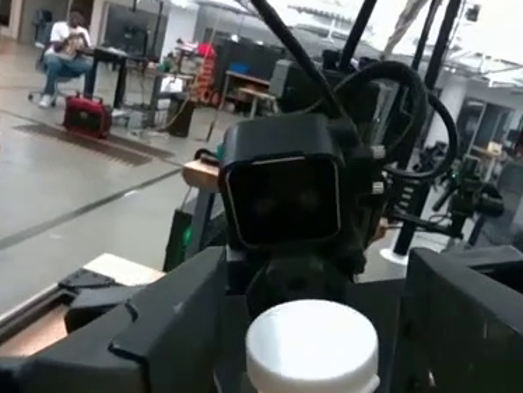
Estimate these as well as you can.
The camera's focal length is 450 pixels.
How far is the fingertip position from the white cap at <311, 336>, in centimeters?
2.2 cm
